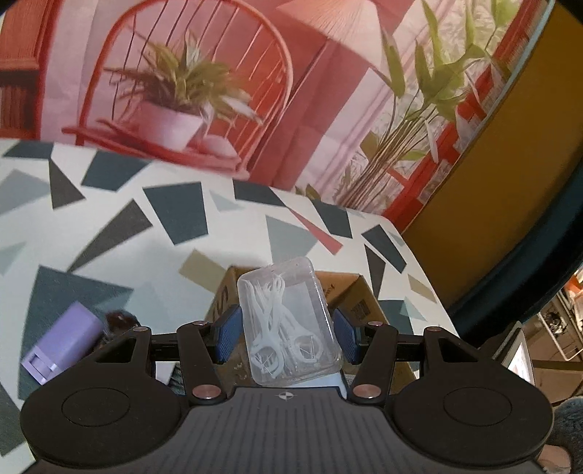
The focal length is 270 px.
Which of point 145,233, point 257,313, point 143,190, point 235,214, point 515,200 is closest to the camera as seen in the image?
point 257,313

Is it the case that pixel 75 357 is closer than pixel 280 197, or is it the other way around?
pixel 75 357

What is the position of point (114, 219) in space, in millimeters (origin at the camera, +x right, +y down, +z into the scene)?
(-215, -32, 290)

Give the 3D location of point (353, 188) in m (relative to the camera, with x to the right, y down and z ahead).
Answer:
(0.166, -0.141, 0.655)

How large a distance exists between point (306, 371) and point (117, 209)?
311mm

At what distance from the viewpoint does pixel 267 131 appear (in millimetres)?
518

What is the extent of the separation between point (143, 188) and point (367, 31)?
48.5 centimetres

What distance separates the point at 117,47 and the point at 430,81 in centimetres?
64.5

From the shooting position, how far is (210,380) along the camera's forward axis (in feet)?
0.211

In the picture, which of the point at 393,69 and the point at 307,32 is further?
the point at 393,69

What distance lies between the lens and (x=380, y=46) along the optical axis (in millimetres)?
405

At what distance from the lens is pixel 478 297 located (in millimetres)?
617

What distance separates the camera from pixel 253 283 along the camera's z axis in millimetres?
152

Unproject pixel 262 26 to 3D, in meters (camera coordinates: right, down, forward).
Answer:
(-0.043, -0.379, 0.356)

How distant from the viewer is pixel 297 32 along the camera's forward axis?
1.229 feet

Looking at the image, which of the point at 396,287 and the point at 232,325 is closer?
the point at 232,325

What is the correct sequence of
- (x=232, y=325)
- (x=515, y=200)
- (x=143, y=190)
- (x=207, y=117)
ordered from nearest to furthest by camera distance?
(x=232, y=325), (x=143, y=190), (x=207, y=117), (x=515, y=200)

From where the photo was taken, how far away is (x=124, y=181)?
0.344 metres

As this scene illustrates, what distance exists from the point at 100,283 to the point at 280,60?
45.3cm

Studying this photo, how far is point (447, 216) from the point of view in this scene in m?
0.669

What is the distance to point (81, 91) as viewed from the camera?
0.351 metres

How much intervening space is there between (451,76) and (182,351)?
0.704 metres

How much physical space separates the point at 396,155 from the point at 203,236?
494 mm
